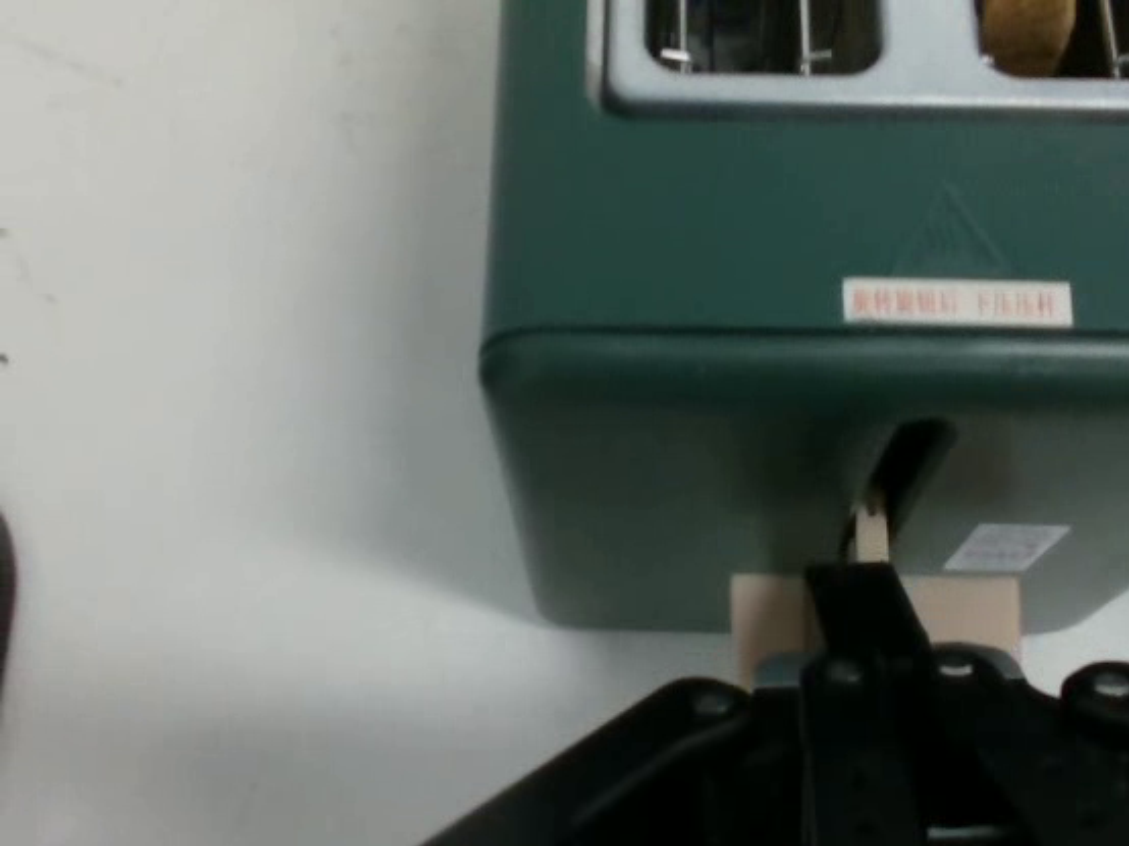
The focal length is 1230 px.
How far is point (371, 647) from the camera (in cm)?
30.8
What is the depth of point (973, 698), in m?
0.143
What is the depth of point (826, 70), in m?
0.205
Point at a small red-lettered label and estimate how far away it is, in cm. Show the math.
Position in the image: (871, 300)
Edge pixels: (844, 300), (1072, 305)
Apparent size = √((1072 - 844)² + (305 - 300)²) = 228 px
Real size ≈ 3.0 cm
Depth = focal length × real size / apparent size = 1230 × 3.0 / 228 = 16.2 cm
